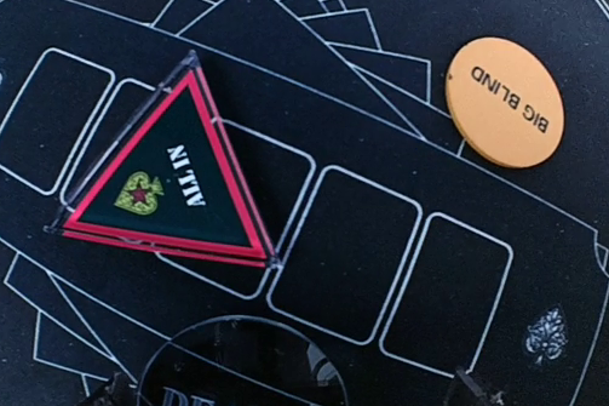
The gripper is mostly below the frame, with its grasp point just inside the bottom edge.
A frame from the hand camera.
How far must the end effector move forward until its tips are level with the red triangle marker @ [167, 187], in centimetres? Roughly 4.2 cm.
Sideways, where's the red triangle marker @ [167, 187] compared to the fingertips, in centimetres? 3.6 cm left.
